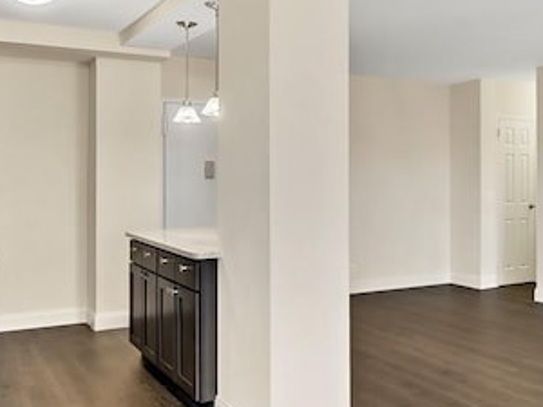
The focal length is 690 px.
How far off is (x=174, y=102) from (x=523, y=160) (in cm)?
407

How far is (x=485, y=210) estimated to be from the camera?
7524 millimetres

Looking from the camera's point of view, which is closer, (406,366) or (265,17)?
(265,17)

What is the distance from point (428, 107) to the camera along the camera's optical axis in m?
7.82

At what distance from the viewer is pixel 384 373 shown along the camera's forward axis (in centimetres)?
442

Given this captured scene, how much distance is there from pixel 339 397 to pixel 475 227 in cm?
487

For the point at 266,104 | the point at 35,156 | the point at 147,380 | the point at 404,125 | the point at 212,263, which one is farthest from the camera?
the point at 404,125

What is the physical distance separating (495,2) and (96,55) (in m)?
3.18

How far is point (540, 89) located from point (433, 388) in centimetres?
372

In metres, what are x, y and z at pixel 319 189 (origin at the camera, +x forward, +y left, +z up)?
(3.11, -0.22, 0.07)

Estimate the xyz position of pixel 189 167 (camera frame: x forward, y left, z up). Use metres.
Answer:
(6.40, 0.72, 0.33)

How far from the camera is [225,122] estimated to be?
3.50m

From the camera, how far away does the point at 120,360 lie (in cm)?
492

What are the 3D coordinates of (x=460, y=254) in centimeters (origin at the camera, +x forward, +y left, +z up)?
(789, -221, -60)

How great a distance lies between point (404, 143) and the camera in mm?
7710

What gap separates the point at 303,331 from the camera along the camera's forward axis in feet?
10.2

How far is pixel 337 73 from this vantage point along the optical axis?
3.13 metres

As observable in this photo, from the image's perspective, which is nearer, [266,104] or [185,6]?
[266,104]

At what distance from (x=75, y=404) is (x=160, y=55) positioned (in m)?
2.96

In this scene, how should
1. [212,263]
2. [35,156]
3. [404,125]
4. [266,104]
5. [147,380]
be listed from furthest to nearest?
[404,125] → [35,156] → [147,380] → [212,263] → [266,104]

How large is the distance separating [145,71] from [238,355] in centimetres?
337

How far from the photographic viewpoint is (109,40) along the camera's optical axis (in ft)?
18.6

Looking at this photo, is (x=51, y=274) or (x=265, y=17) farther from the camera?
(x=51, y=274)
